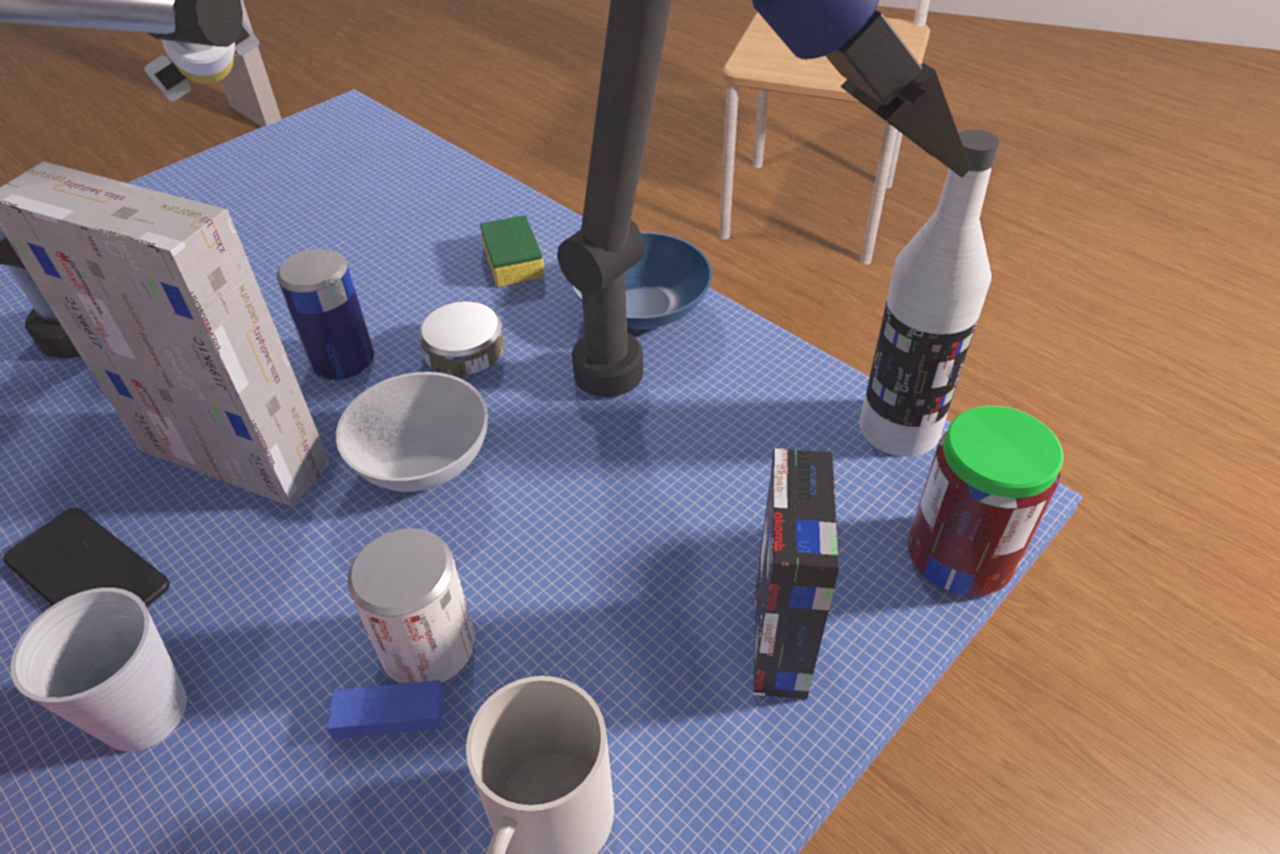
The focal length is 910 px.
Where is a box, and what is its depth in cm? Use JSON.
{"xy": [168, 325], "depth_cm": 68.5}
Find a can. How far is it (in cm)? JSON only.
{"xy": [461, 339], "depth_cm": 92.0}
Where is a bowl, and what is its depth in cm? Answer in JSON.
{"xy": [413, 431], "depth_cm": 87.3}
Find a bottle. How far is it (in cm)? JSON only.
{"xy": [931, 314], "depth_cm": 72.6}
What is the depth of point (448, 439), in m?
0.866
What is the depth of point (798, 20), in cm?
45.0
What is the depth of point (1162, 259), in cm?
234.3
